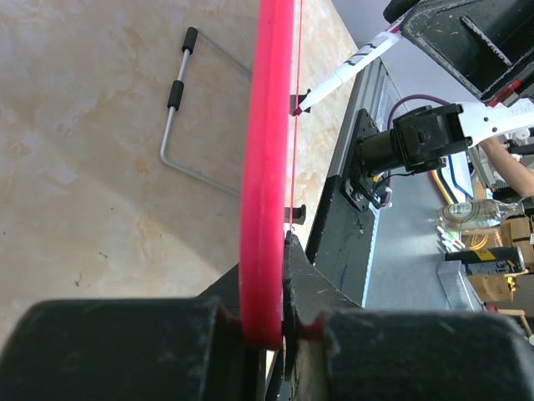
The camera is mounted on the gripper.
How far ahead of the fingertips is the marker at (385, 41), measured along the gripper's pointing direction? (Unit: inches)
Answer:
4.3 in
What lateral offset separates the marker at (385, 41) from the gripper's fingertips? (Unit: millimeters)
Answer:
right: 64 mm
